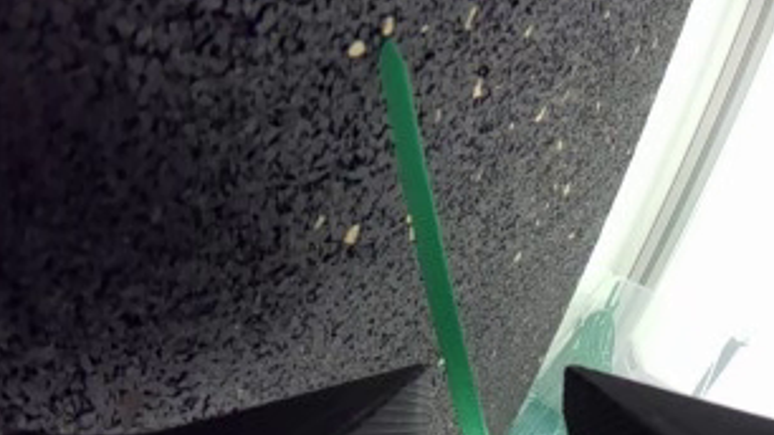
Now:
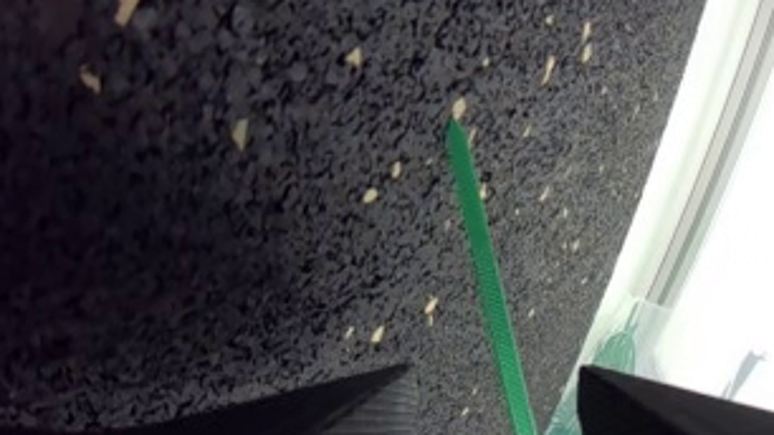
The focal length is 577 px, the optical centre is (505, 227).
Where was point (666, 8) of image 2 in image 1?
out of view
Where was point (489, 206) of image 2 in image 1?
[483, 108]
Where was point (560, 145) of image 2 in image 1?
[559, 62]
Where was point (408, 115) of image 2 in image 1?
out of view
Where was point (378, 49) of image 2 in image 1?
out of view
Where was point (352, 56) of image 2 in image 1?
out of view
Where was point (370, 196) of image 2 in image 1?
[357, 50]
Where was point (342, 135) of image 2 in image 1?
out of view
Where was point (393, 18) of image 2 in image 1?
out of view
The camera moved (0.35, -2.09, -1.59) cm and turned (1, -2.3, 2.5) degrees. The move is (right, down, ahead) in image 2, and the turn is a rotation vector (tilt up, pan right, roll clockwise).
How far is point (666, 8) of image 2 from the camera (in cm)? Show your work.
Same point in image 1: out of view, so can't triangulate
Depth ≈ 21.3 cm
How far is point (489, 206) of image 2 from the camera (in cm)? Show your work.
Same point in image 1: (483, 108)
Lens distortion: small
Corrected for the turn = (483, 108) rotated by (-1, 2.3, -2.5) degrees = (501, 119)
Shift in y = 119 − 206 = -87 px
Pixels from centre = 119 − 227 = -108 px
Depth = (focal length × move down − pixels from centre × move ahead) ÷ shift = (577 × (-2.09) − (-108) × (-1.59)) ÷ (-87) = (-1205.93 − 171.72) ÷ (-87) = -1377.65 ÷ (-87) = 15.8 cm
